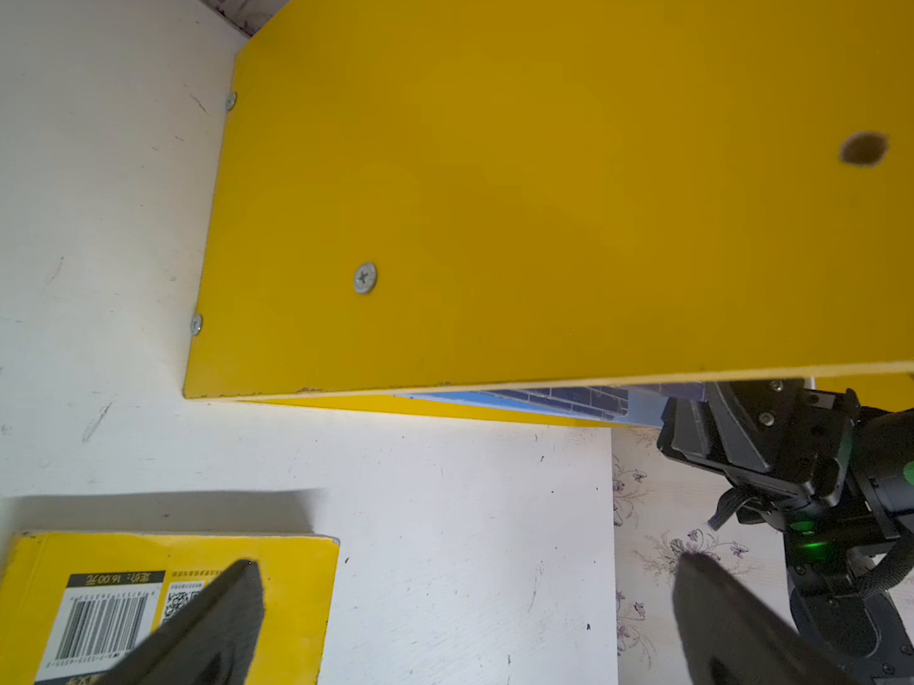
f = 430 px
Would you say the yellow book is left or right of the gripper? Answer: left
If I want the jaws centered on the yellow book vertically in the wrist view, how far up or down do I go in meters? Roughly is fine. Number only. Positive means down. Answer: +0.08
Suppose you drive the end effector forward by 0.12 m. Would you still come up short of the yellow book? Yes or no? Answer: No
